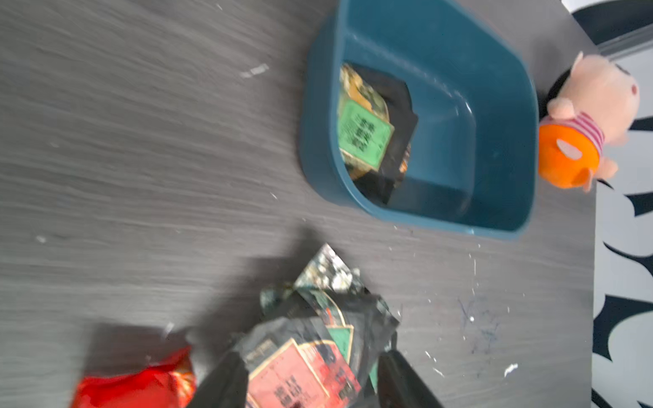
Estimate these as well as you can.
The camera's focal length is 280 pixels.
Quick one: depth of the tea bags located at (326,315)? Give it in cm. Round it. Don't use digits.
Nineteen centimetres.
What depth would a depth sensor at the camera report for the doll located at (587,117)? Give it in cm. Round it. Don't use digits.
Thirty-nine centimetres.
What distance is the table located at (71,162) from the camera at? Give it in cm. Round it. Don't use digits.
Fourteen centimetres.
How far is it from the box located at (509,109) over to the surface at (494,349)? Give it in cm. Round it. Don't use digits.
Twenty-six centimetres.
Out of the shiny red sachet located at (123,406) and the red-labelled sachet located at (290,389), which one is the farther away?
The red-labelled sachet.
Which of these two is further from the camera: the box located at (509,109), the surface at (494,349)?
The surface at (494,349).
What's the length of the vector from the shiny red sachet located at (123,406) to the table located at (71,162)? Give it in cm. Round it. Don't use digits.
Twelve centimetres.
